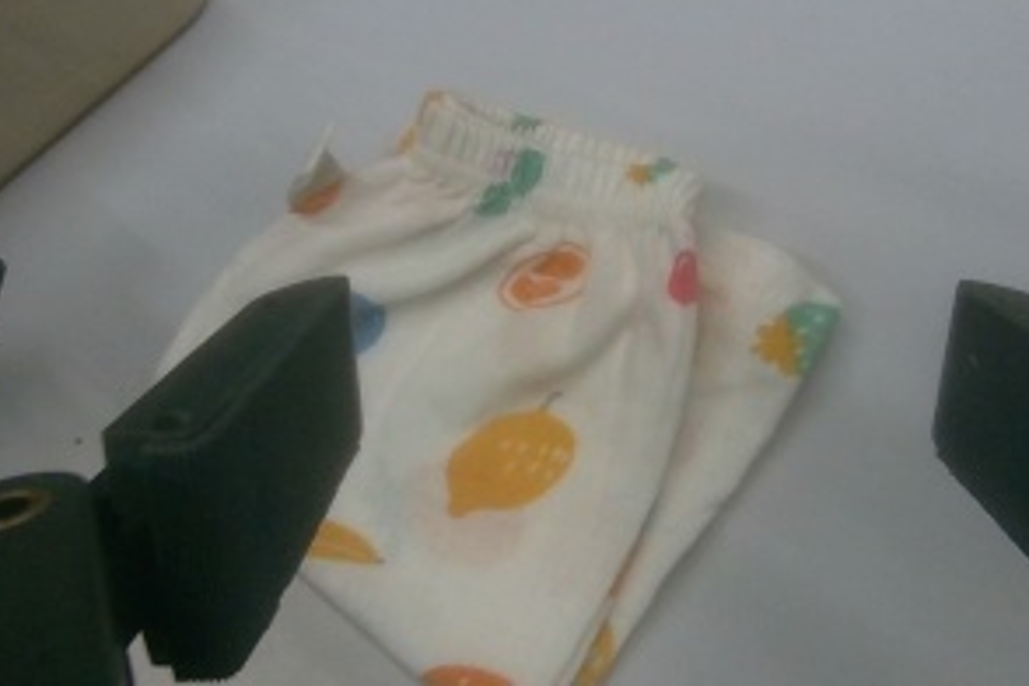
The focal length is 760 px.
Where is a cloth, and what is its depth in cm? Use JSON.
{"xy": [586, 362], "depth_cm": 19.7}
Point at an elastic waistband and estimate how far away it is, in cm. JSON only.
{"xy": [544, 166], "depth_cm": 22.2}
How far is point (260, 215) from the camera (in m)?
0.278
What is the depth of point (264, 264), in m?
0.227
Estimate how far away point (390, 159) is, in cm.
24.1
